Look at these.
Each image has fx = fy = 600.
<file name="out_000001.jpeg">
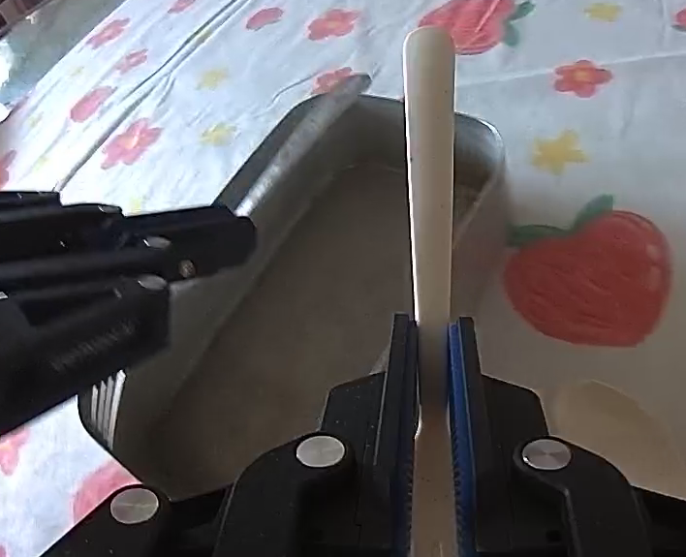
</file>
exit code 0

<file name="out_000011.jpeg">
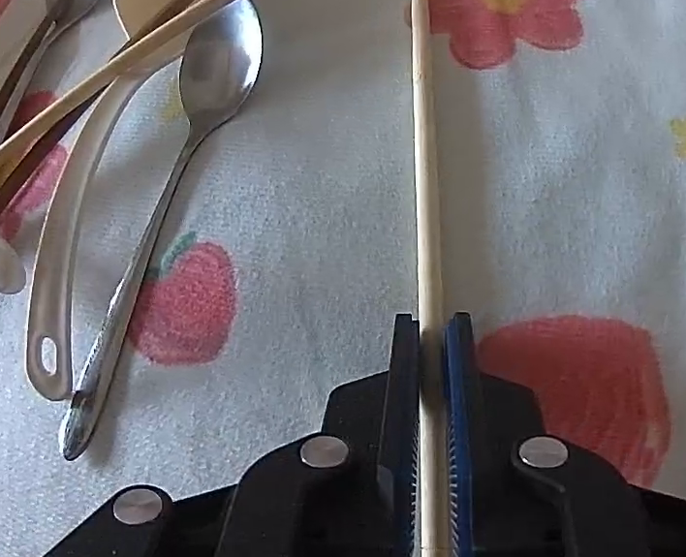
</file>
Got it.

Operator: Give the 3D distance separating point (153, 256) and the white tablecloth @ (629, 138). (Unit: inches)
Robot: 5.2
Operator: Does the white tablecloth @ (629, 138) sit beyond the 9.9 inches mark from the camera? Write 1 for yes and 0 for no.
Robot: 0
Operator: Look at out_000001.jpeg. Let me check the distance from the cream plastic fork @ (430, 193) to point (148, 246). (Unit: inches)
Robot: 3.6
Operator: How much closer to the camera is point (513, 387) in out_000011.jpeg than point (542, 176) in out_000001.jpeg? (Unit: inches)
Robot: 7.7
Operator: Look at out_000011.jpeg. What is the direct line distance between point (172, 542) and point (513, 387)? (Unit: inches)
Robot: 2.4
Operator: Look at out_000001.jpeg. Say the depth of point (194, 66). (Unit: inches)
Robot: 18.7
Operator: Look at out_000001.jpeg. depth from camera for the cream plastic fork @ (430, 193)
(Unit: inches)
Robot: 5.1
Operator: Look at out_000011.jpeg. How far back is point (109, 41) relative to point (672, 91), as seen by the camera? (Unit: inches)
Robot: 2.4
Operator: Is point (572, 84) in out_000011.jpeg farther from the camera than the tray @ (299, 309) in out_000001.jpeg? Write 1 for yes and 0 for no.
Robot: 0
